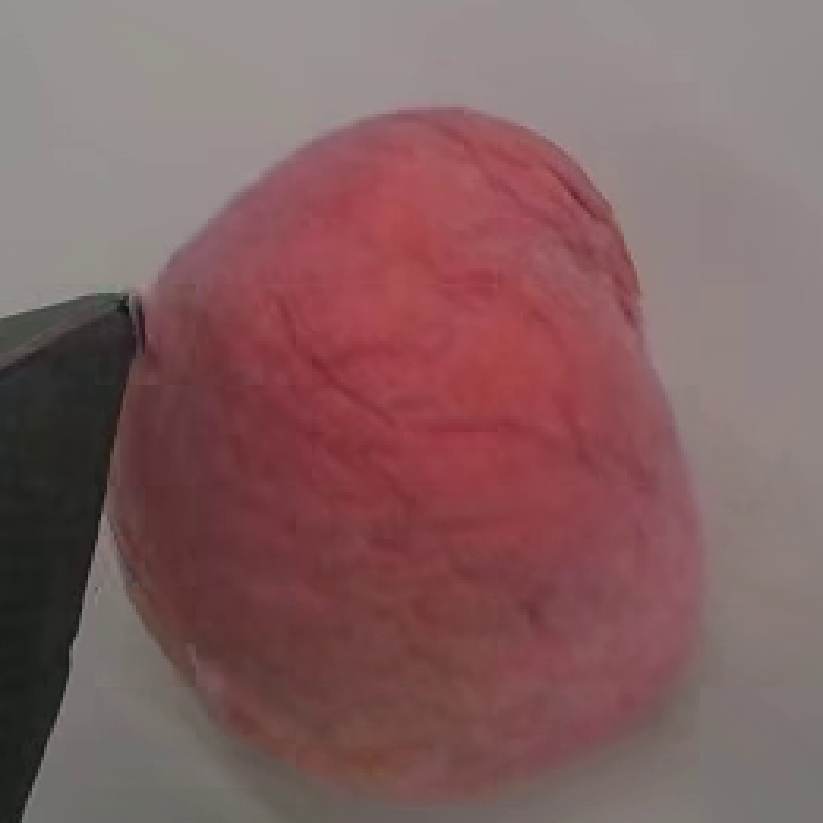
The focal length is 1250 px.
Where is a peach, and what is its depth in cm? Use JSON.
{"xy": [402, 455], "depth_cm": 8.8}
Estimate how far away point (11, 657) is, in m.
0.073
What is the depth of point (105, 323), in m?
0.088
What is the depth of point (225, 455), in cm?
9.2
